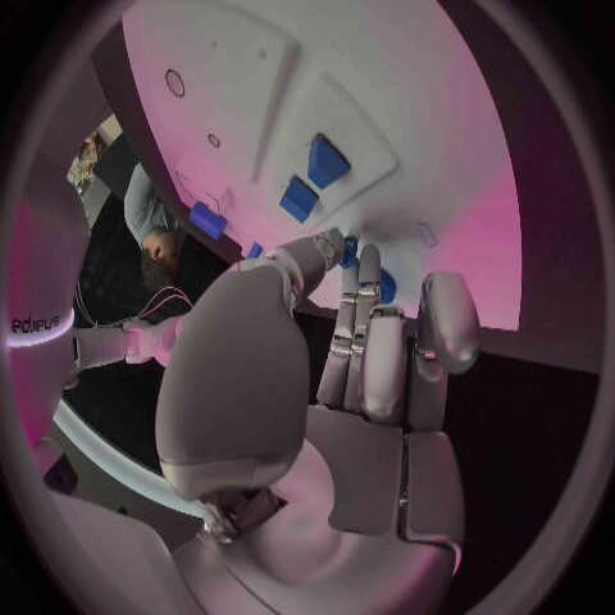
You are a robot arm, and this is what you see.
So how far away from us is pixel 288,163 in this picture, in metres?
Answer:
0.106 m
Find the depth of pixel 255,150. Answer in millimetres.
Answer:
104 mm
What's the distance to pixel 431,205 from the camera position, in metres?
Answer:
0.086 m
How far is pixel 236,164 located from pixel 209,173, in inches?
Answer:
2.1 in
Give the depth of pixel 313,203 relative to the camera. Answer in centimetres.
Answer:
11.6 cm
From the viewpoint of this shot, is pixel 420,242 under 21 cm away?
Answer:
yes
